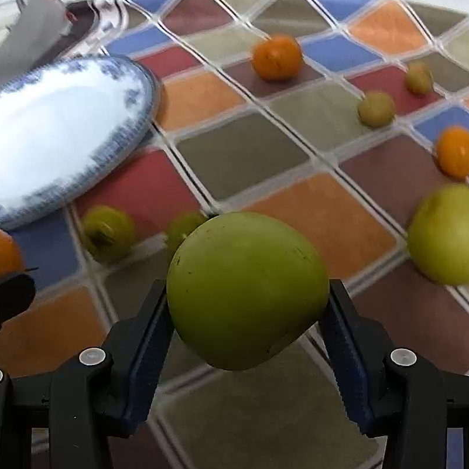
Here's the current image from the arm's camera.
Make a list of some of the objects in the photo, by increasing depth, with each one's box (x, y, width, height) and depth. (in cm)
1. small green fruit: [80, 206, 56, 57]; 16.7 cm
2. small green fruit: [358, 91, 38, 37]; 23.5 cm
3. small green fruit: [405, 62, 29, 35]; 26.3 cm

